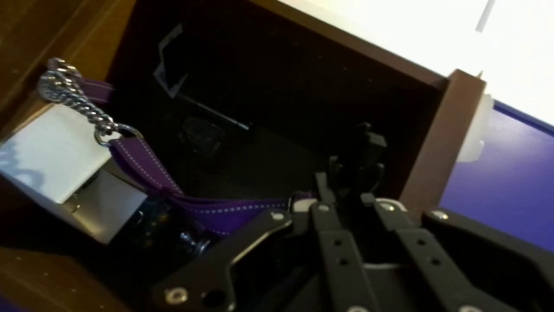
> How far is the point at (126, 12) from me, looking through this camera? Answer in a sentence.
That's 14.0 inches.
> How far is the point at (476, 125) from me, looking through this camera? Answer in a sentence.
That's 13.8 inches.
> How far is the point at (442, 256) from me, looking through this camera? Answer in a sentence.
That's 3.6 inches.
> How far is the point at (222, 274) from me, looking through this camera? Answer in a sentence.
That's 3.5 inches.
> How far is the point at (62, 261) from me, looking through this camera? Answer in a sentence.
That's 14.0 inches.
